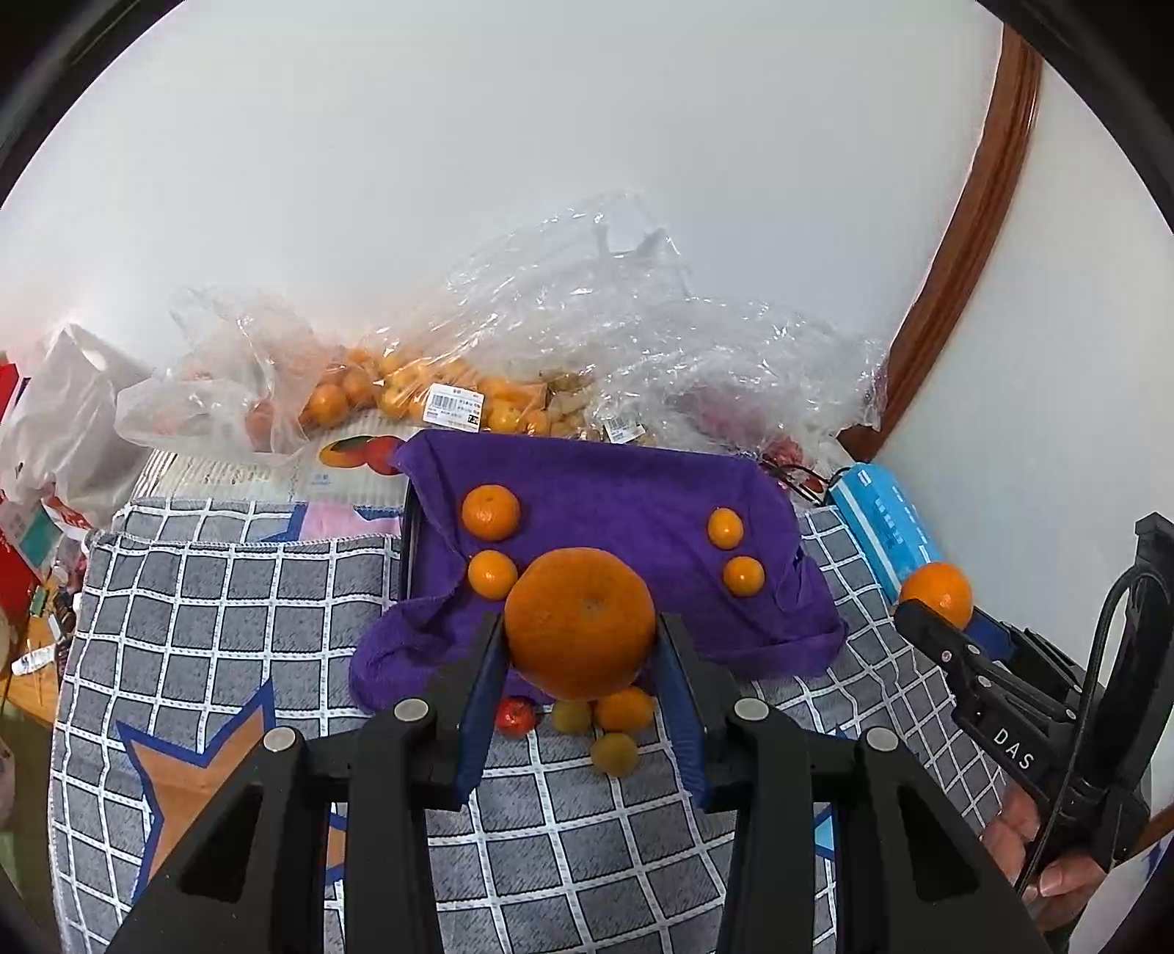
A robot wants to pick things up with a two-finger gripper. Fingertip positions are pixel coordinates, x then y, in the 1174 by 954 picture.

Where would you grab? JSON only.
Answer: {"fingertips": [[693, 526], [748, 545]]}

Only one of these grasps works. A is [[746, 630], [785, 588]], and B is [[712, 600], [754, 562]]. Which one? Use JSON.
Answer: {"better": "B", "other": "misses"}

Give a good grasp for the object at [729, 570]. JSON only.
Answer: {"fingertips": [[712, 565], [764, 601]]}

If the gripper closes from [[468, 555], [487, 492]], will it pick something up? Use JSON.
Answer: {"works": true}

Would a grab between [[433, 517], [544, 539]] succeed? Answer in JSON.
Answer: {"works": false, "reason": "blocked"}

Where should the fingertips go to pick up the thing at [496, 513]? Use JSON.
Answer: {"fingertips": [[446, 514], [533, 531]]}

